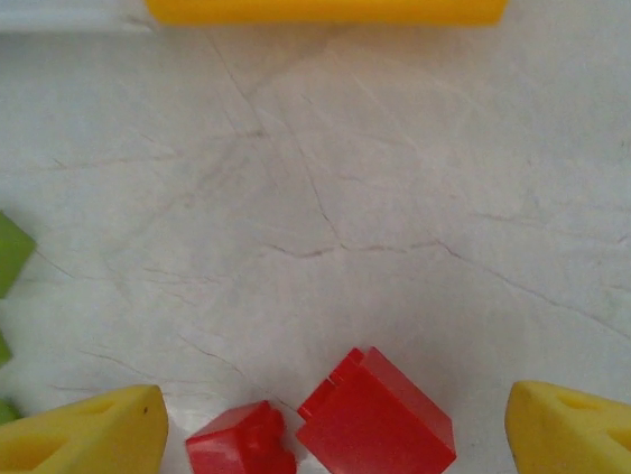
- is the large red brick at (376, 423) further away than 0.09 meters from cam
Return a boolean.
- True
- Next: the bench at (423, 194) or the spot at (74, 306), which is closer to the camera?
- The bench at (423, 194).
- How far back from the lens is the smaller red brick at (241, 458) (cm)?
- About 14.1 centimeters.
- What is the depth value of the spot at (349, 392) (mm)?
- About 134 millimeters.
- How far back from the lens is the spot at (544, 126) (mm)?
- About 153 millimeters.
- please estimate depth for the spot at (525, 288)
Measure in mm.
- About 151 millimeters.
